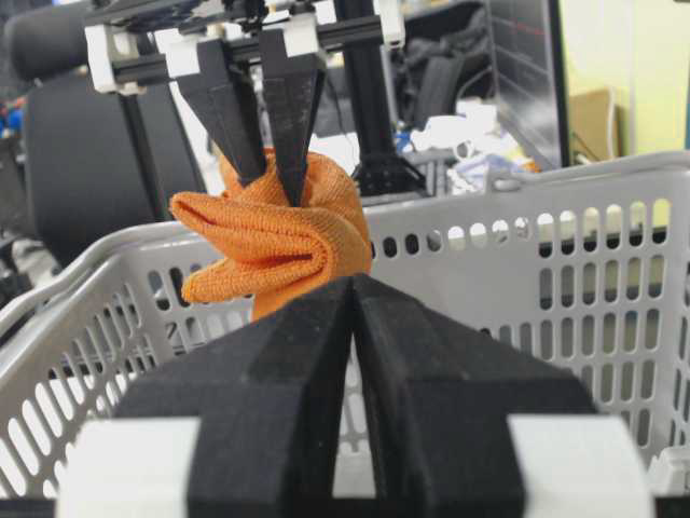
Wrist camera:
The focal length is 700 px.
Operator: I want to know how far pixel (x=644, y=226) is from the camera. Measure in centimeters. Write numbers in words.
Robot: Thirty-eight centimetres.
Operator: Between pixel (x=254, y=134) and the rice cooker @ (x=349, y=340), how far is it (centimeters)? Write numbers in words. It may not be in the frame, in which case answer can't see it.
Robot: can't see it
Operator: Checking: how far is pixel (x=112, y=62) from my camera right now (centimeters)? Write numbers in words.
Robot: Thirty centimetres.
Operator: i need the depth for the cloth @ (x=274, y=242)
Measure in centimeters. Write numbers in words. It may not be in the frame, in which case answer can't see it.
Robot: Twenty-five centimetres.
